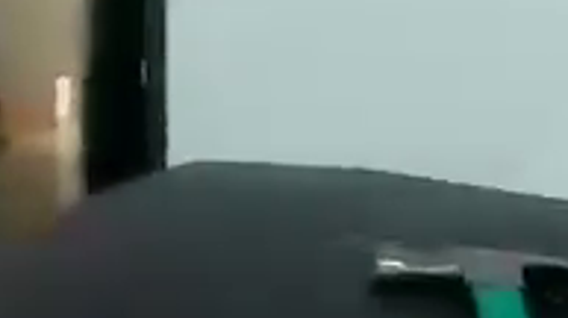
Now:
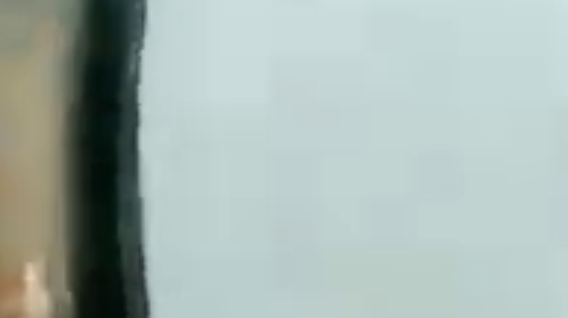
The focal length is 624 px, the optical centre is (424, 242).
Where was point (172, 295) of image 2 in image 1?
[192, 119]
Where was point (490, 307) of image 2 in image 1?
[526, 152]
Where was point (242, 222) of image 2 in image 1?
[271, 43]
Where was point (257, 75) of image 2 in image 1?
out of view
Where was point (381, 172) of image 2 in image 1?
out of view
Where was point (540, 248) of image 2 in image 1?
out of view
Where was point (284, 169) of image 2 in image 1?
out of view
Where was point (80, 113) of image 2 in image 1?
out of view
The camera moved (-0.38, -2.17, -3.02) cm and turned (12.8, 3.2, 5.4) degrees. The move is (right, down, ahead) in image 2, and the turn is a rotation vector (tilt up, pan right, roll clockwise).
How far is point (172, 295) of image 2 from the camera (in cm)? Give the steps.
In image 1: (192, 119)
Lens distortion: too large to triangulate
Estimated depth ≈ 55.1 cm
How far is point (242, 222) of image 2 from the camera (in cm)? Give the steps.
In image 1: (271, 43)
Lens distortion: too large to triangulate
Estimated depth ≈ 53.6 cm
